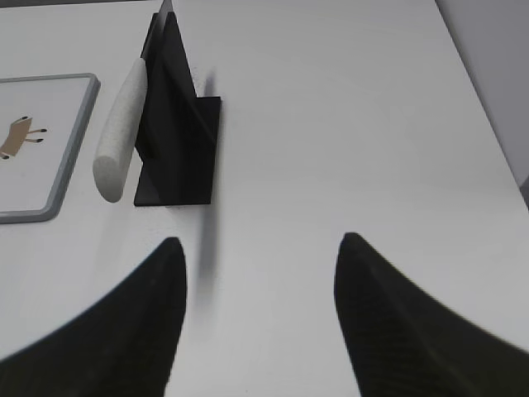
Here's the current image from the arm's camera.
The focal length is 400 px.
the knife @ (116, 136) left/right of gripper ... left
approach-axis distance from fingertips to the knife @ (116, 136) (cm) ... 16
